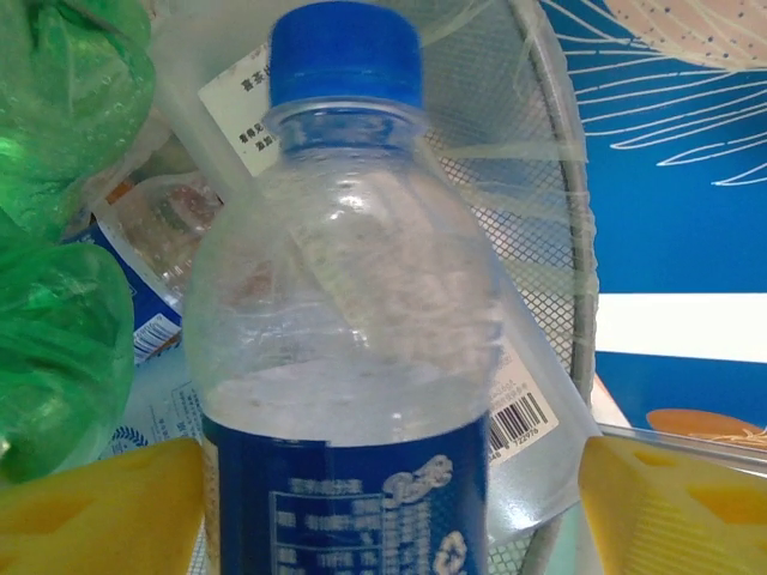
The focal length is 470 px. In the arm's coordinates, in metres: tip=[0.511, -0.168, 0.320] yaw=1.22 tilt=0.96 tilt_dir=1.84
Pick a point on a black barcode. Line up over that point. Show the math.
Black barcode: at (523, 416)
Where the gripper would land: (392, 462)
Gap right in the picture ≈ 0.051 m
Gap up in the picture ≈ 0.000 m
Picture right, in the arm's axes = (cos(yaw), sin(yaw)) = (cos(1.22), sin(1.22)) = (0.344, 0.939)
Picture up, in the arm's axes = (-sin(yaw), cos(yaw)) = (-0.939, 0.344)
Move = gap right × picture right + gap up × picture up = 0.051 × (0.344, 0.939) + 0.000 × (-0.939, 0.344) = (0.018, 0.048) m
Target = tip + move = (0.511, -0.168) + (0.018, 0.048) = (0.529, -0.120) m
Distance to move = √(0.018² + 0.048²) = 0.051 m
Lined up before the move (within 0.02 m)? 0.051 ≥ 0.02, so no
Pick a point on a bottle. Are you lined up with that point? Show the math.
Bottle: at (342, 324)
Where the gripper would land: (392, 462)
Gap right in the picture ≈ -0.022 m
Gap up in the picture ≈ 0.028 m
Picture right, in the arm's axes = (cos(yaw), sin(yaw)) = (cos(1.22), sin(1.22)) = (0.344, 0.939)
Picture up, in the arm's axes = (-sin(yaw), cos(yaw)) = (-0.939, 0.344)
Move = gap right × picture right + gap up × picture up = -0.022 × (0.344, 0.939) + 0.028 × (-0.939, 0.344) = (-0.034, -0.011) m
Target = tip + move = (0.511, -0.168) + (-0.034, -0.011) = (0.477, -0.179) m
Distance to move = √((-0.034)² + (-0.011)²) = 0.036 m
Lined up (within 0.02 m)? 0.036 ≥ 0.02, so no
